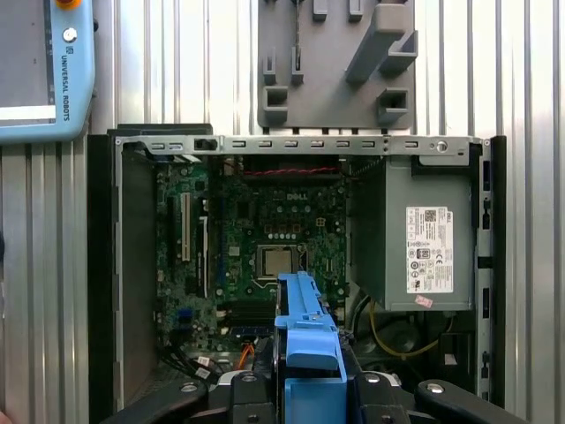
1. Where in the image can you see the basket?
I don't see any basket in this image.
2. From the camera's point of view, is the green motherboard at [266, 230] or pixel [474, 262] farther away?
the green motherboard at [266, 230]
